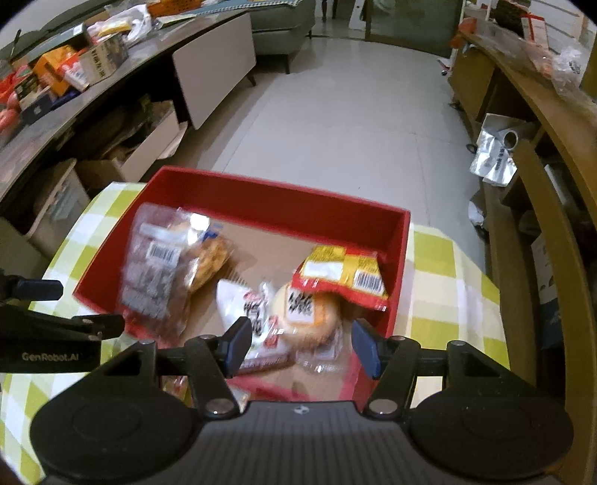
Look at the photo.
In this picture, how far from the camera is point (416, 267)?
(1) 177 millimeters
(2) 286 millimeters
2

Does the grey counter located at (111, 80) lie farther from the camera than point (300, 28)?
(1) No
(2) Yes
1

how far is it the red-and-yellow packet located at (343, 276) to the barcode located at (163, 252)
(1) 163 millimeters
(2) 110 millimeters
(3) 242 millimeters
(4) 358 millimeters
1

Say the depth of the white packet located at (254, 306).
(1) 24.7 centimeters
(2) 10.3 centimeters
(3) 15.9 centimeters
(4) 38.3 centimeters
1

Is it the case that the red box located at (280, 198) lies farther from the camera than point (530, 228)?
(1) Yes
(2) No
2

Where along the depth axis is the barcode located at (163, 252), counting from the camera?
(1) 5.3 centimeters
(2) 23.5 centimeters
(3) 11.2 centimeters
2

